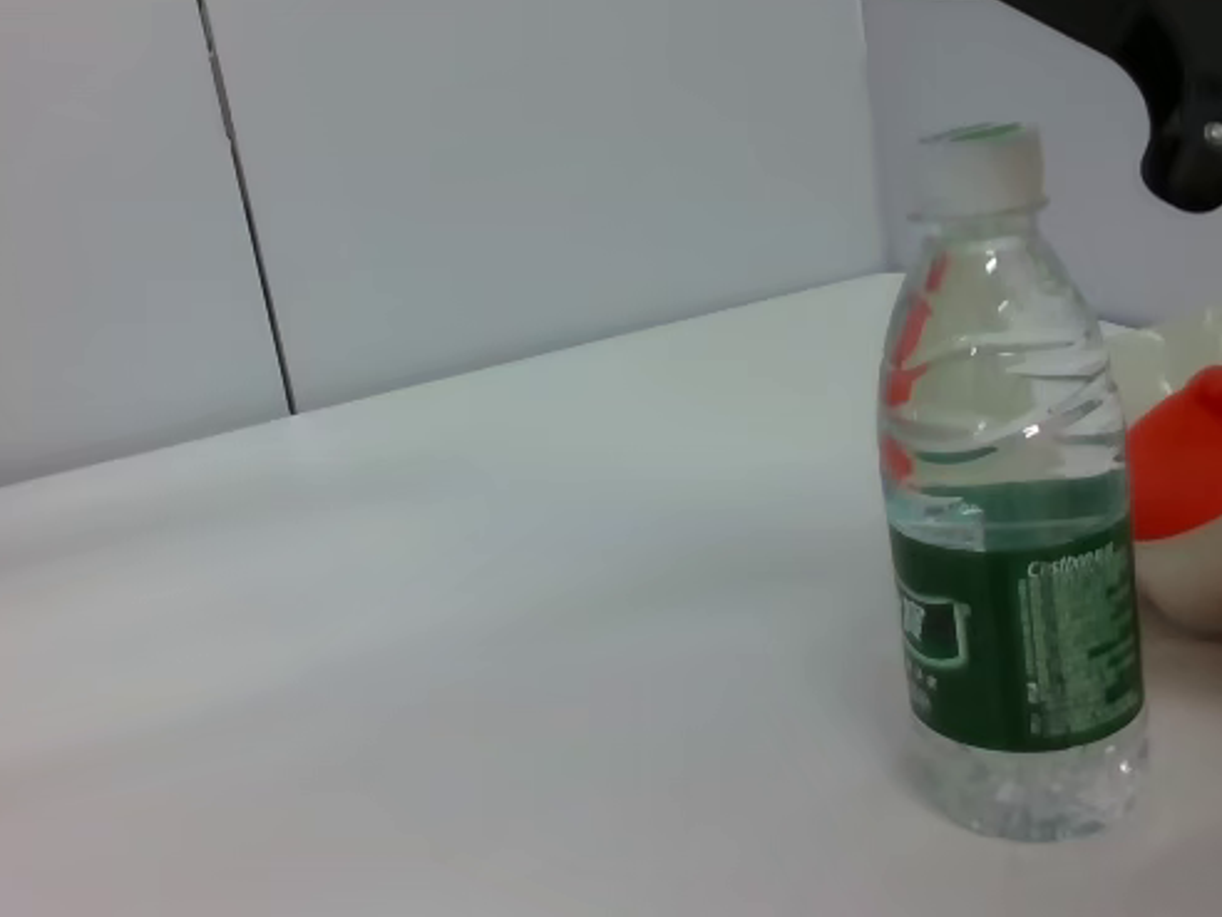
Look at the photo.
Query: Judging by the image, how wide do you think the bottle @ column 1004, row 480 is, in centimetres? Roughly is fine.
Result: around 6 cm
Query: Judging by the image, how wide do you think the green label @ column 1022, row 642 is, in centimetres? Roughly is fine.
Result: around 6 cm
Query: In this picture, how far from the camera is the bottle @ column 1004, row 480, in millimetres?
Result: around 366 mm
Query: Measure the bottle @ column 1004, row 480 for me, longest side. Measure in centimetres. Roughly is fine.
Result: around 18 cm
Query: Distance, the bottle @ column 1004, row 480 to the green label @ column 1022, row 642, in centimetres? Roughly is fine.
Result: around 4 cm
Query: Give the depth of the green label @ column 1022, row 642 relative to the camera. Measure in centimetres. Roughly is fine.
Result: around 37 cm
